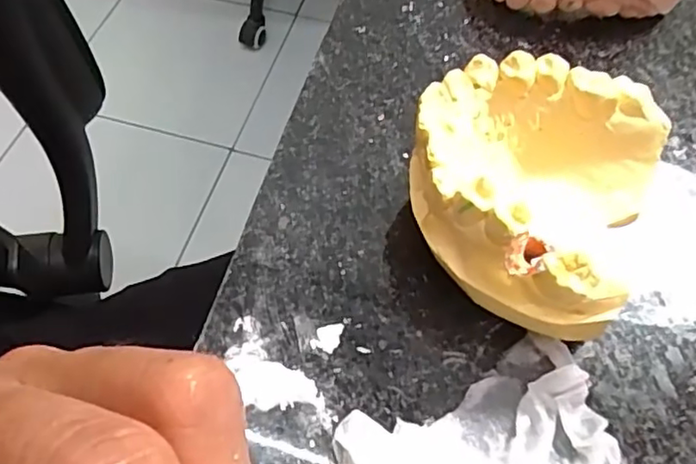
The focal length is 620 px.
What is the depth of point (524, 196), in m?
0.121
